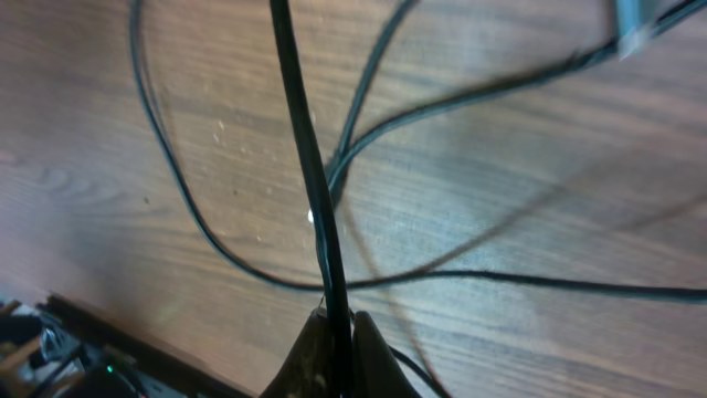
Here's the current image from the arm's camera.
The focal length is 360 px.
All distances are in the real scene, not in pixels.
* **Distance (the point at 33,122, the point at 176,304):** 8 in.
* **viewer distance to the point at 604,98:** 5 in.
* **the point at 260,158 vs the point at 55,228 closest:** The point at 260,158.
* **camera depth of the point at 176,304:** 13 in.
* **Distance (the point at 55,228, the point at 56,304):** 6 in.
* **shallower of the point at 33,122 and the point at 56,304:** The point at 33,122.
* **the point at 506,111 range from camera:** 6 in.
